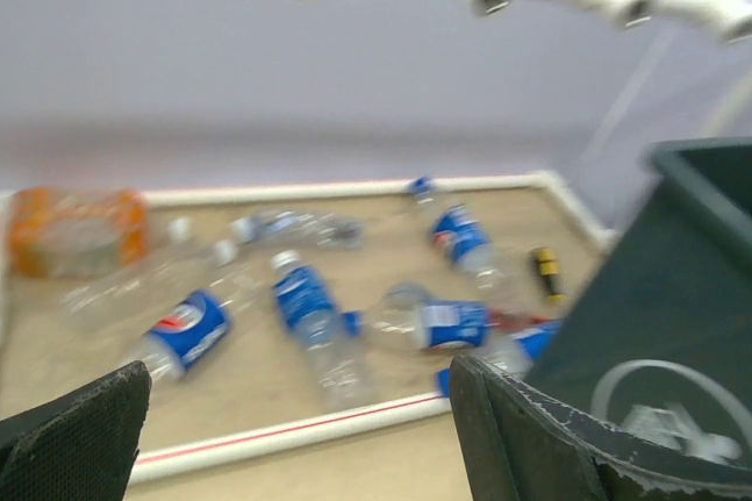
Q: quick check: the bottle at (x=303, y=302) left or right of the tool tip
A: left
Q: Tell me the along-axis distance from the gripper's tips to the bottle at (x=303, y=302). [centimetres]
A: 27.8
